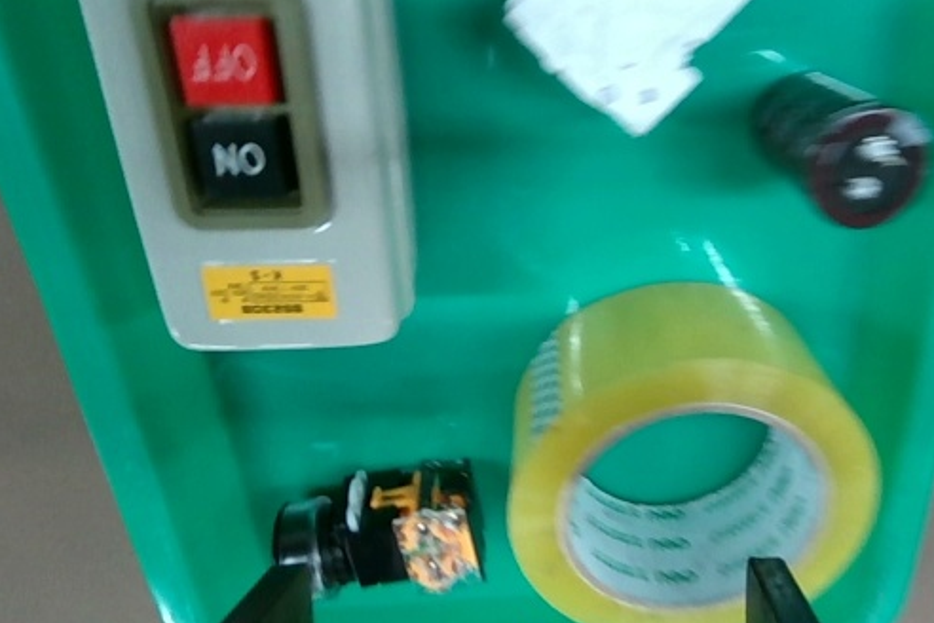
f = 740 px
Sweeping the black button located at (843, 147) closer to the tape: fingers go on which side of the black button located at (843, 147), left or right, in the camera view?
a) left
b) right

b) right

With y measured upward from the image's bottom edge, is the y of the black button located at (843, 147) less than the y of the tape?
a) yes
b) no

b) no

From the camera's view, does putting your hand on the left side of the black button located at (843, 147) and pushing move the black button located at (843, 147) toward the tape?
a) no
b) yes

a) no

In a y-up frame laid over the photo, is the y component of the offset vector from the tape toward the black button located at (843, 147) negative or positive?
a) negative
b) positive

b) positive

